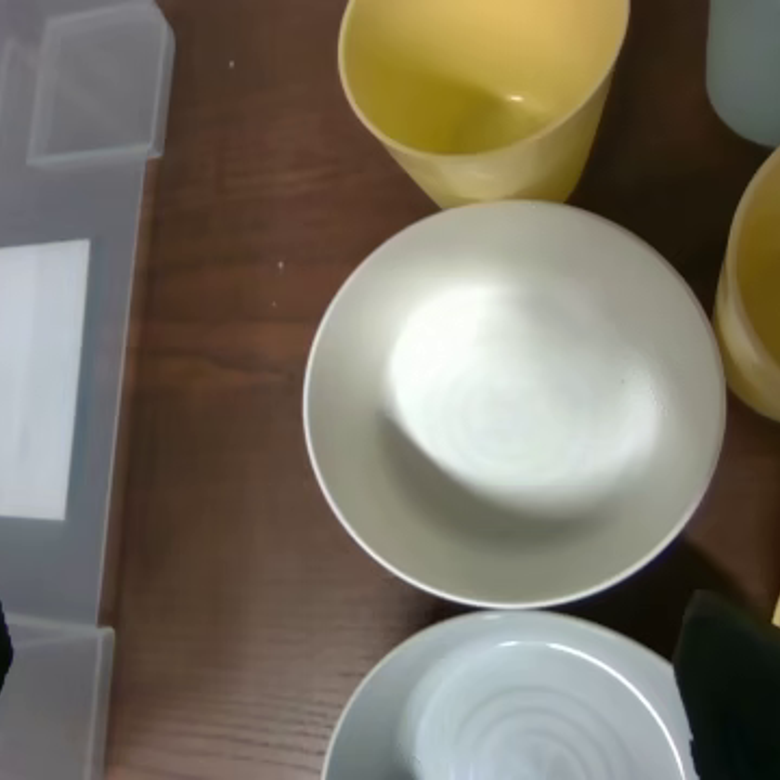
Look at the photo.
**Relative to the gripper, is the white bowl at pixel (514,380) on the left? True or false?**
false

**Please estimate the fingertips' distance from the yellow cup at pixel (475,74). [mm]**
Roughly 218 millimeters.

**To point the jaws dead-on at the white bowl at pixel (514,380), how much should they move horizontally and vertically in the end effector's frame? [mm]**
The sideways and vertical offset from the gripper's axis to the white bowl at pixel (514,380) is 63 millimeters right and 28 millimeters down.

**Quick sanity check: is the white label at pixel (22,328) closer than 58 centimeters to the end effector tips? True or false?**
true

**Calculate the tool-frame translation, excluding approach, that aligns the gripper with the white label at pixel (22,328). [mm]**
The gripper should go 142 millimeters left and 37 millimeters down.

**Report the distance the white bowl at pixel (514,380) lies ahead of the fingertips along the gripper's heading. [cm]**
Close to 15.3 centimeters.

